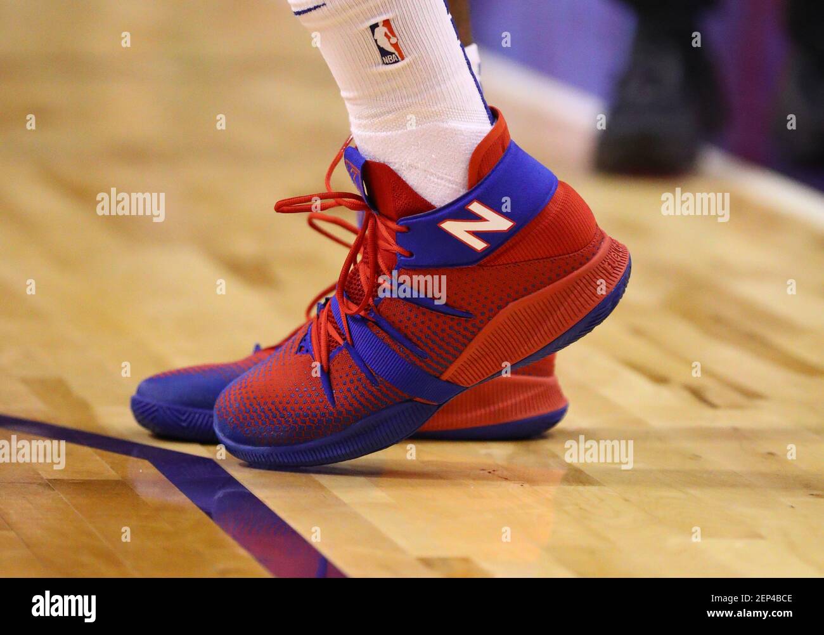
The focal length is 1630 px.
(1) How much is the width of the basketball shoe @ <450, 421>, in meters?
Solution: 0.131 meters
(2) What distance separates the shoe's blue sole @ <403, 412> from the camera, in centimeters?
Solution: 115.8 centimeters
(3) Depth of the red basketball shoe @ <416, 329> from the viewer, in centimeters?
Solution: 113.9 centimeters
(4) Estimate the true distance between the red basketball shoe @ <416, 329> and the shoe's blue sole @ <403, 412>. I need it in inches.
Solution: 2.5 inches
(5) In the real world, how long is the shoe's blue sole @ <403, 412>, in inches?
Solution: 11.6 inches
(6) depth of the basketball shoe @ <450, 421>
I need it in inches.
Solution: 50.4 inches
